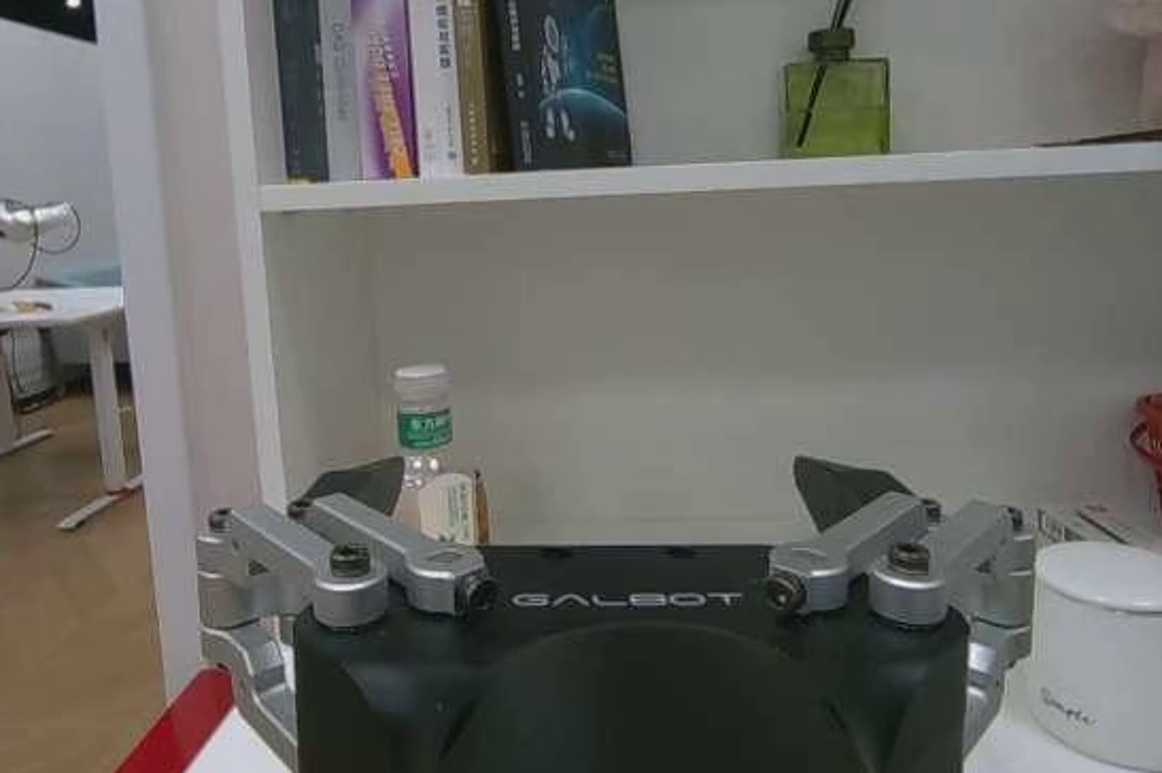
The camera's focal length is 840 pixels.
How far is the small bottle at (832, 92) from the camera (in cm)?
73.3
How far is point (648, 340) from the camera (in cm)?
82.0
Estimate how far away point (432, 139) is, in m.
0.631
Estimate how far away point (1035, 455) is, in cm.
80.4
